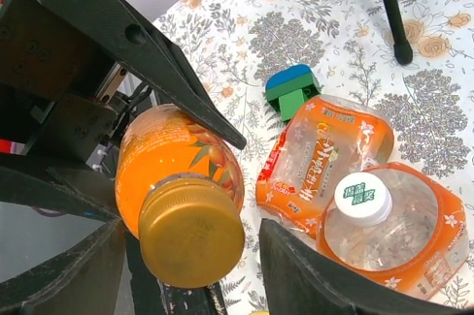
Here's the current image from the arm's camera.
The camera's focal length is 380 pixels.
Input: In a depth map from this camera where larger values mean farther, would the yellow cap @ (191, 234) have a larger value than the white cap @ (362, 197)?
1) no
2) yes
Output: 1)
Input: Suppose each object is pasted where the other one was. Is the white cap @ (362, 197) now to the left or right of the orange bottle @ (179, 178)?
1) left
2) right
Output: 1)
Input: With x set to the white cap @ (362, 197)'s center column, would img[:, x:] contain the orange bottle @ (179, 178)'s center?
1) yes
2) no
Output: 2)
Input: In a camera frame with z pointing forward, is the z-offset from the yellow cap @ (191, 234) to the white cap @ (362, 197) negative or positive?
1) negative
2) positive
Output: 2)
